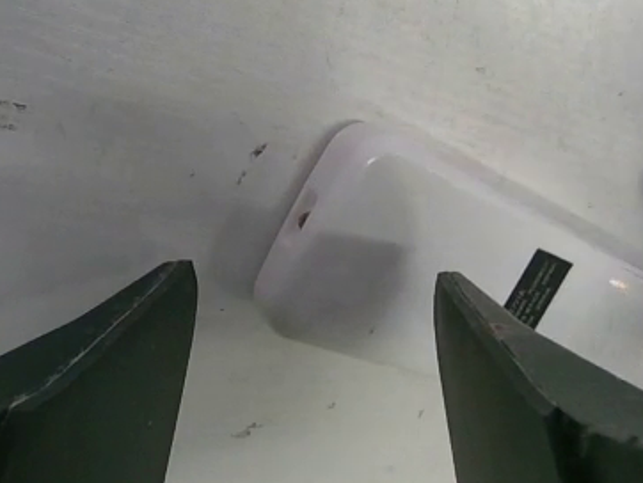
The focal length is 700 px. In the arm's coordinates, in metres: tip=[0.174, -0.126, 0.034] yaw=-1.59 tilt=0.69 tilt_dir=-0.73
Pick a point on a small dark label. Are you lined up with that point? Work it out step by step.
Small dark label: pixel (539, 285)
Going straight down, the gripper lands at: (296, 268)
Error right in the image ≈ 0.070 m
Error up in the image ≈ -0.020 m
Image right, in the arm's axes = (cos(yaw), sin(yaw)) = (cos(-1.59), sin(-1.59)) = (-0.019, -1.000)
Image up, in the arm's axes = (-sin(yaw), cos(yaw)) = (1.000, -0.019)
Move = error right × image right + error up × image up = 0.070 × (-0.019, -1.000) + (-0.020) × (1.000, -0.019) = (-0.021, -0.070) m
Goal = tip + move = (0.174, -0.126) + (-0.021, -0.070) = (0.153, -0.196) m
Distance to move = √((-0.021)² + (-0.070)²) = 0.073 m
Lined up (within 0.02 m)? 0.073 ≥ 0.02, so no
